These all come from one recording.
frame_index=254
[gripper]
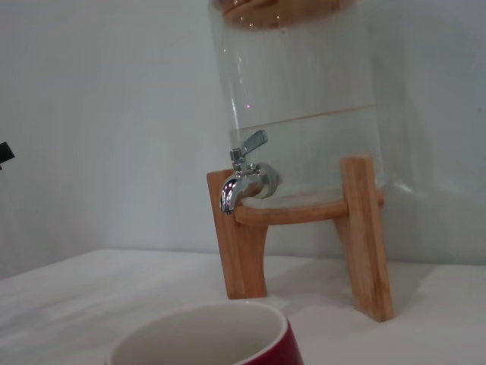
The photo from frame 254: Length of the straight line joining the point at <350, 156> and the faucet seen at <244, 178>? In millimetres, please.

94 mm

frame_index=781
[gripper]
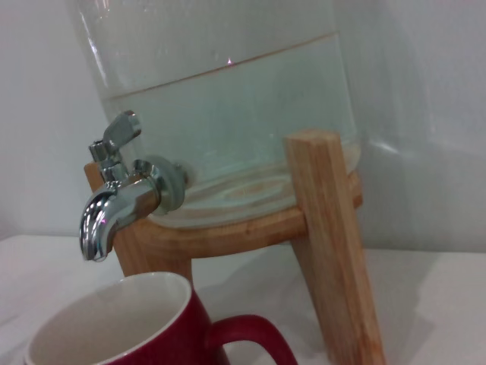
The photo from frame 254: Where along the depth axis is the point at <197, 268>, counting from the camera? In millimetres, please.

673 mm

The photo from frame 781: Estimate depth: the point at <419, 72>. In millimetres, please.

327 mm

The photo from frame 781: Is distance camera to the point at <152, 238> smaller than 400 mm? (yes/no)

Yes

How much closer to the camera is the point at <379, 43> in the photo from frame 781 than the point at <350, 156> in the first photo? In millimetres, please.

54 mm

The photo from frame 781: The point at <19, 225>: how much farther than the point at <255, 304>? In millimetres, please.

385 mm

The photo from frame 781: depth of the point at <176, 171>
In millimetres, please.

247 mm

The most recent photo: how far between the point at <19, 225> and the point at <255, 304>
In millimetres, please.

538 mm

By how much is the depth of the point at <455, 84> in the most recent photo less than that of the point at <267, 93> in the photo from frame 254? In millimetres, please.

99 mm

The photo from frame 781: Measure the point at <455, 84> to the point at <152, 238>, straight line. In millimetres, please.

227 mm

